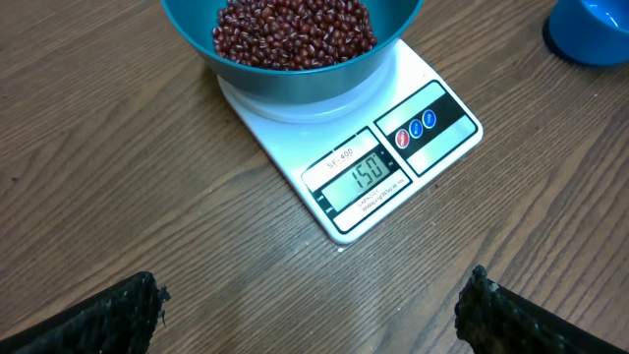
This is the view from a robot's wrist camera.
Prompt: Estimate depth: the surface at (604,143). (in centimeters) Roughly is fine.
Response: 27 cm

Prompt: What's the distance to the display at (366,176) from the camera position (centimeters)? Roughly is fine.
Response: 24 cm

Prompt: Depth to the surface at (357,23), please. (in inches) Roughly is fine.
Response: 10 in

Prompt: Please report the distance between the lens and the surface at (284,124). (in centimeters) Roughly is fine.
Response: 25 cm

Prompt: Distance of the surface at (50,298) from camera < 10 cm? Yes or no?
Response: no

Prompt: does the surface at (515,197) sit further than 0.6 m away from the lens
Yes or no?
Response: no

